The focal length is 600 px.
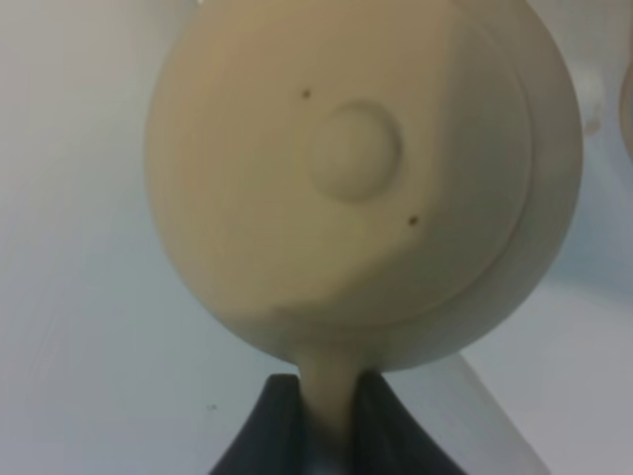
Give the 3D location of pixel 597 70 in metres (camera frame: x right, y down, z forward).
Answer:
(0.098, -0.057, 0.211)

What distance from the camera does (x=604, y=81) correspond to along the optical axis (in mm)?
212

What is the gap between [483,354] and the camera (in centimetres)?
28.1

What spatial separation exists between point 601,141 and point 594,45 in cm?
3.6

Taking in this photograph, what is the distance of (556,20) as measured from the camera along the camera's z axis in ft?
0.688

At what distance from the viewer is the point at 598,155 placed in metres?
0.228

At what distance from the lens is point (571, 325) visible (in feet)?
0.886

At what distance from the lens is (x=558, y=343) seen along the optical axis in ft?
0.897

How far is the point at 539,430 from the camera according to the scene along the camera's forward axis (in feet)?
0.944

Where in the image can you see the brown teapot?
(346,178)

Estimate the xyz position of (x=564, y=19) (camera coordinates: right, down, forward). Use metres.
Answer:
(0.085, -0.073, 0.208)

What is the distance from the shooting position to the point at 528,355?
0.911 feet
